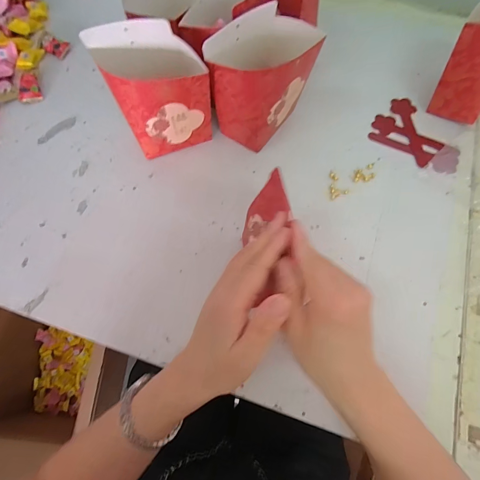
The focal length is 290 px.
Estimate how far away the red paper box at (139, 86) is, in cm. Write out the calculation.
Edge pixels: (126, 19), (194, 145)
Physical size: about 18.6 cm
Size in the image = sqrt((194 - 126)^2 + (145 - 19)^2) = 143 px
Distance = focal length * physical size / size in the image = 290 * 18.6 / 143 = 37.7 cm
